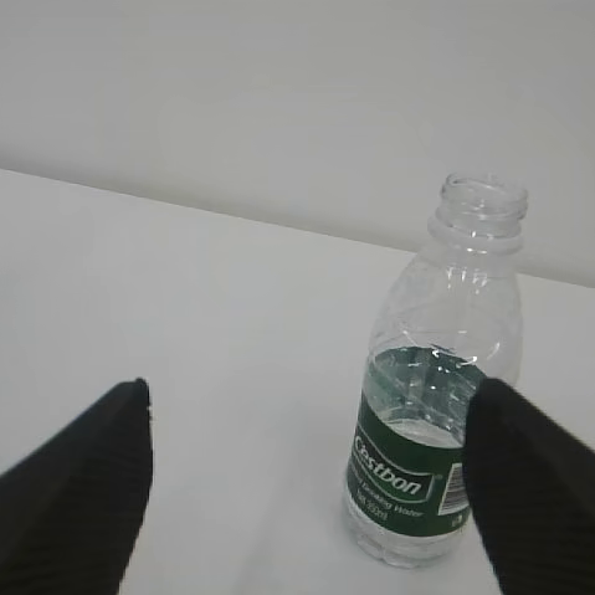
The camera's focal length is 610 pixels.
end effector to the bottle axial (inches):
3
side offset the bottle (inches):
2 right
